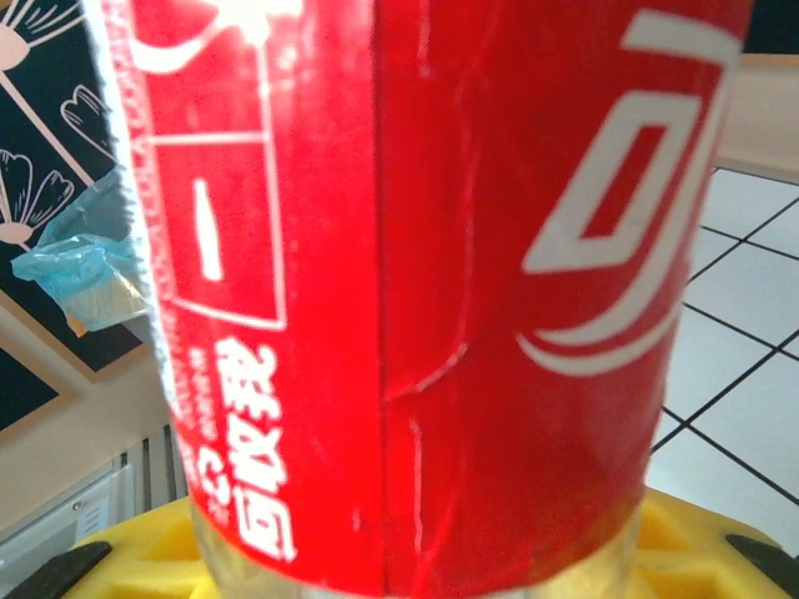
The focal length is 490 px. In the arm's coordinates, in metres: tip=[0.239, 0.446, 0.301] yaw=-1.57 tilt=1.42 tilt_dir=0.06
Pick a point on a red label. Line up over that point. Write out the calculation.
Red label: at (420, 211)
Where the gripper would land: (410, 486)
Gap right in the image ≈ 0.022 m
Gap up in the image ≈ -0.010 m (measured in the arm's xy plane; from this camera angle, the point appears above the landing spot)
Image right, in the arm's axes = (cos(yaw), sin(yaw)) = (cos(-1.57), sin(-1.57)) = (0.001, -1.000)
Image up, in the arm's axes = (-sin(yaw), cos(yaw)) = (1.000, 0.001)
Move = gap right × image right + gap up × image up = 0.022 × (0.001, -1.000) + (-0.010) × (1.000, 0.001) = (-0.010, -0.022) m
Goal = tip + move = (0.239, 0.446) + (-0.010, -0.022) = (0.229, 0.424) m
Distance to move = √((-0.010)² + (-0.022)²) = 0.024 m
Lined up to begin with (within 0.02 m)? 0.024 ≥ 0.02, so no
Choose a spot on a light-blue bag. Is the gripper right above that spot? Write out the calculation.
Light-blue bag: at (81, 261)
Where the gripper would land: (410, 486)
Gap right in the image ≈ -0.182 m
Gap up in the image ≈ 0.171 m
Image right, in the arm's axes = (cos(yaw), sin(yaw)) = (cos(-1.57), sin(-1.57)) = (0.001, -1.000)
Image up, in the arm's axes = (-sin(yaw), cos(yaw)) = (1.000, 0.001)
Move = gap right × image right + gap up × image up = -0.182 × (0.001, -1.000) + 0.171 × (1.000, 0.001) = (0.171, 0.182) m
Goal = tip + move = (0.239, 0.446) + (0.171, 0.182) = (0.410, 0.628) m
Distance to move = √(0.171² + 0.182²) = 0.250 m
Lined up (within 0.02 m)? 0.250 ≥ 0.02, so no
